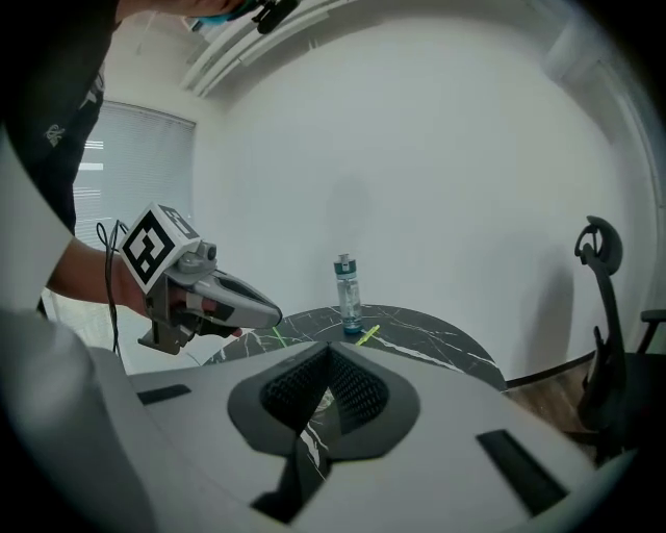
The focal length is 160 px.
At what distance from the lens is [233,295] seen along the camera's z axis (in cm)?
15.4

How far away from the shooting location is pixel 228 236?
1.06 metres

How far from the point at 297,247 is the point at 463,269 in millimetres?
873

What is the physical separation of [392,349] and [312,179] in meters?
0.87

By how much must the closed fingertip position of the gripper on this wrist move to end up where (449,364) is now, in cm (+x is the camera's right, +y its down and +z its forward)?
(27.6, 17.6, 16.8)

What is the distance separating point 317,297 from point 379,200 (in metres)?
0.61

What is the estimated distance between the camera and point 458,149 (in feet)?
1.69

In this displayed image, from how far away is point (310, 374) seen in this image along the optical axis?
0.263 feet

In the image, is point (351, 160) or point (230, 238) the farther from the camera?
point (230, 238)

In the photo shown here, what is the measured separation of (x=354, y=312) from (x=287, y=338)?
25.3cm

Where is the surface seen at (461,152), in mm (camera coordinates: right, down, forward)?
(607, -526, 514)

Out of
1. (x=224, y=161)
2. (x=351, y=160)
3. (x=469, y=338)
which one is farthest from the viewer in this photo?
(x=224, y=161)

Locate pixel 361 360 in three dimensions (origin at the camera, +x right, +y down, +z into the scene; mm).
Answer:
(16, 52, 76)

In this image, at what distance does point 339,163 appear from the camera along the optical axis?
742mm

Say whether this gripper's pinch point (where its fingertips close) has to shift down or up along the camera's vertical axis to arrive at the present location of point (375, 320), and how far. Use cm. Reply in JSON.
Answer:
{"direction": "down", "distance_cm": 15.5}

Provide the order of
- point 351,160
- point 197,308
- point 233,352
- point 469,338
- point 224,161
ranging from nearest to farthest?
point 197,308 < point 469,338 < point 233,352 < point 351,160 < point 224,161

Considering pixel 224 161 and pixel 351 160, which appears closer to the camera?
pixel 351 160

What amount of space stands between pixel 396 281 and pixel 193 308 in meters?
0.76

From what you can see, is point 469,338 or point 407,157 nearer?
point 469,338

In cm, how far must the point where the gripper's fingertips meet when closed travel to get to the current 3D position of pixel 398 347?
38.1

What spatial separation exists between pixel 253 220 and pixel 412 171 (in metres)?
0.98

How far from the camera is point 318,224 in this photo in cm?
83.3

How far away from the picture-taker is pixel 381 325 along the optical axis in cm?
51.7

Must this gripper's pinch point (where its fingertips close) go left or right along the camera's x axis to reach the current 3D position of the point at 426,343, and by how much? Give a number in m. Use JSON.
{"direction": "right", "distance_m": 0.270}

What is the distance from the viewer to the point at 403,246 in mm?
701

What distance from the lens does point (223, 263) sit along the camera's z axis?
1100mm

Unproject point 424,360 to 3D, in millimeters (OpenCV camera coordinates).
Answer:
(222, 231, 311)
